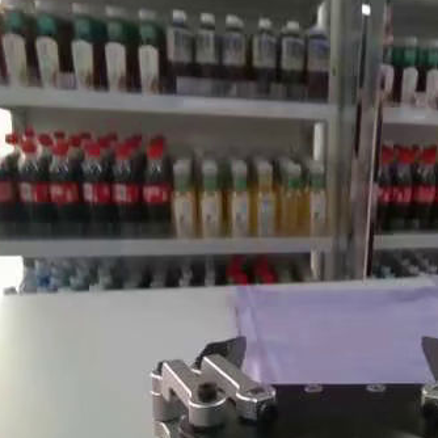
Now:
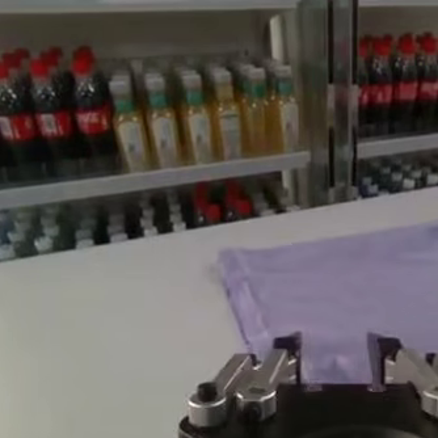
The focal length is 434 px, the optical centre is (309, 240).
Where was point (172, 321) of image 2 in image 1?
[180, 342]
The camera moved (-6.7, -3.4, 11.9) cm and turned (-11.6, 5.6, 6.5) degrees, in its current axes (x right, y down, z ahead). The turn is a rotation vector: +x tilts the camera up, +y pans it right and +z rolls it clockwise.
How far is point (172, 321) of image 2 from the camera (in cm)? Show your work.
Same point in image 1: (180, 342)
Lens distortion: small
Corrected for the turn = (180, 342) rotated by (11.6, -5.6, -6.5) degrees = (145, 271)
Shift in y = 271 - 321 = -50 px
Pixels from centre = 271 - 240 = 31 px
Depth = (focal length * move down - pixels from centre * move ahead) / shift = (434 * (-3.4) - 31 * 11.9) / (-50) = (-1475.6 - 368.9) / (-50) = -1844.5 / (-50) = 36.9 cm
